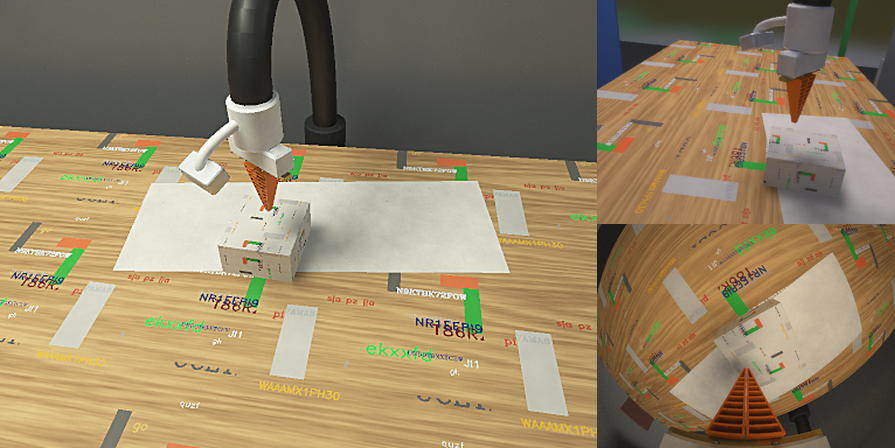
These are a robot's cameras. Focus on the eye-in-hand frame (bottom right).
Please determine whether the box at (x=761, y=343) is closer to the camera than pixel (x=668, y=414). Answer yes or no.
yes
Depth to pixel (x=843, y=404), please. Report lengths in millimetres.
About 336 millimetres.
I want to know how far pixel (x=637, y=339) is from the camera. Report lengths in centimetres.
That's 24.4 centimetres.
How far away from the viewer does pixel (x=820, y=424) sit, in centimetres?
34.5 centimetres, roughly.
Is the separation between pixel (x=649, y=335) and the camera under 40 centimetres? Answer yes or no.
yes
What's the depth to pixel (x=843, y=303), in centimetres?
I'd say 19.5 centimetres.
